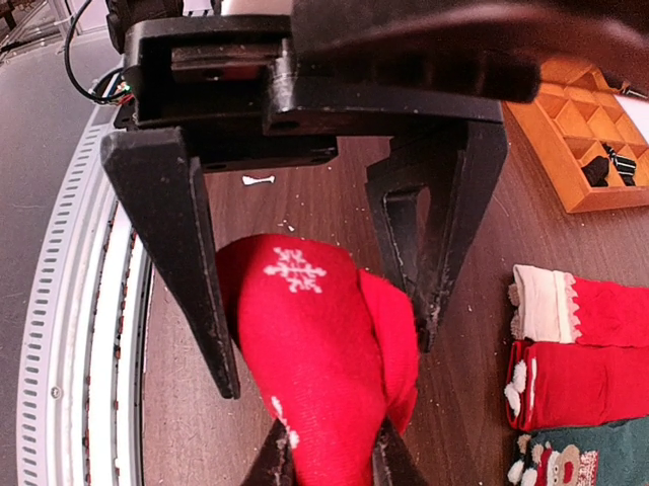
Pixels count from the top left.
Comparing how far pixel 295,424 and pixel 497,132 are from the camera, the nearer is pixel 295,424.
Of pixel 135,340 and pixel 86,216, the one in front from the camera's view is pixel 135,340.
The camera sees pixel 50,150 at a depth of 330 millimetres.
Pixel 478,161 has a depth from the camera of 91 millimetres.
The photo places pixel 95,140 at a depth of 341 millimetres.
